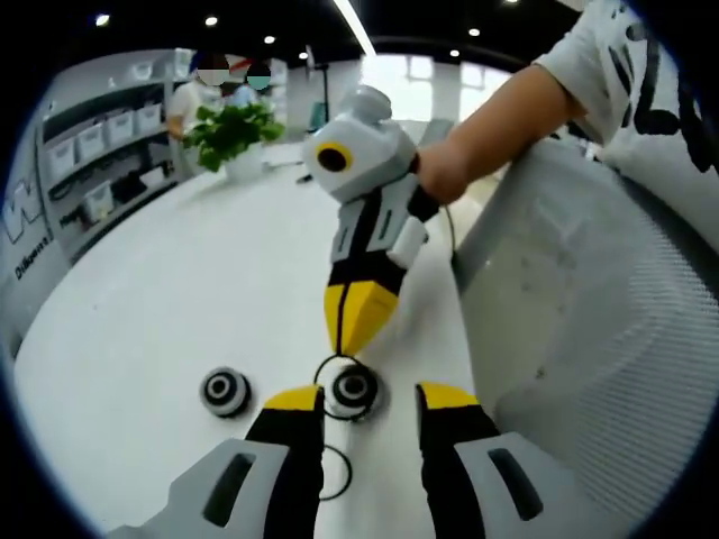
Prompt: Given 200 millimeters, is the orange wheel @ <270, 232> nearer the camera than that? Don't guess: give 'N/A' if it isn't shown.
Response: N/A

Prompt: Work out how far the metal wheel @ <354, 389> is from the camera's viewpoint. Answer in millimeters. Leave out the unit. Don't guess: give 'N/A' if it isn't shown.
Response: 150

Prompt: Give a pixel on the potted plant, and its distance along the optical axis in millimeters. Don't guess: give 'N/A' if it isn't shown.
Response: <230, 128>, 546 millimeters

